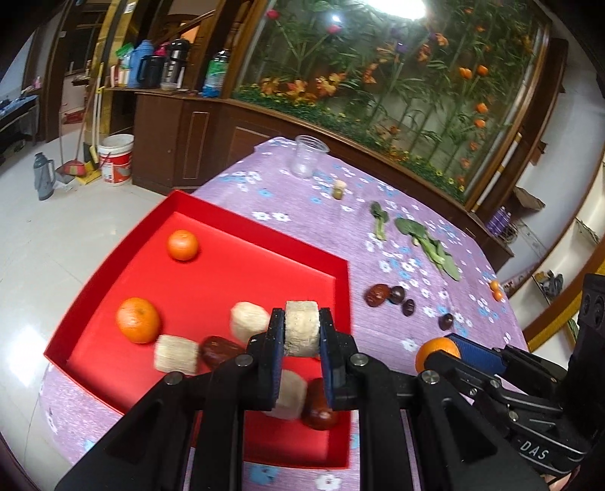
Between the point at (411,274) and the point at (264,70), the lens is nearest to the point at (411,274).
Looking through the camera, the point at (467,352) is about 5 inches away.
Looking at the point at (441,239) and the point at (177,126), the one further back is the point at (177,126).
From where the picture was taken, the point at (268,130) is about 49 inches away.
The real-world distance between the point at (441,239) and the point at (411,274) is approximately 12 inches.
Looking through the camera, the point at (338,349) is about 3 inches away.
